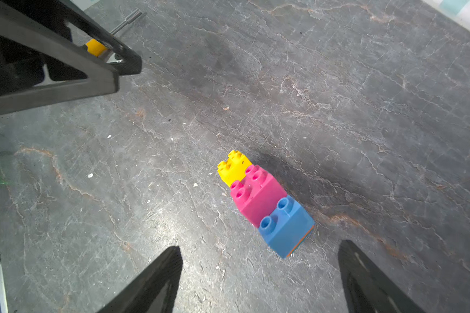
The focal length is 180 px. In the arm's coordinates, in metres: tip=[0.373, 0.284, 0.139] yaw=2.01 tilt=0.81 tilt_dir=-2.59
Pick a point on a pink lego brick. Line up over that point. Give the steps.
Pink lego brick: pixel (257, 193)
Where the gripper would land: (268, 241)
Error right in the picture ≈ -0.002 m
Error up in the picture ≈ 0.035 m
Picture right, in the arm's axes = (cos(yaw), sin(yaw)) = (cos(2.01), sin(2.01)) = (-0.425, 0.905)
Picture up, in the arm's axes = (-sin(yaw), cos(yaw)) = (-0.905, -0.425)
Move = error right × picture right + error up × picture up = -0.002 × (-0.425, 0.905) + 0.035 × (-0.905, -0.425) = (-0.031, -0.017) m
Target = tip + move = (0.373, 0.284) + (-0.031, -0.017) = (0.342, 0.267) m
Distance to move = √((-0.031)² + (-0.017)²) = 0.035 m
Lined up before moving (within 0.02 m)? 0.035 ≥ 0.02, so no
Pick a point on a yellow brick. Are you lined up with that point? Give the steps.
Yellow brick: pixel (231, 168)
Where the gripper would land: (268, 241)
Error right in the picture ≈ -0.032 m
Error up in the picture ≈ 0.066 m
Picture right, in the arm's axes = (cos(yaw), sin(yaw)) = (cos(2.01), sin(2.01)) = (-0.425, 0.905)
Picture up, in the arm's axes = (-sin(yaw), cos(yaw)) = (-0.905, -0.425)
Move = error right × picture right + error up × picture up = -0.032 × (-0.425, 0.905) + 0.066 × (-0.905, -0.425) = (-0.046, -0.057) m
Target = tip + move = (0.373, 0.284) + (-0.046, -0.057) = (0.327, 0.227) m
Distance to move = √((-0.046)² + (-0.057)²) = 0.073 m
Lined up (within 0.02 m)? 0.073 ≥ 0.02, so no
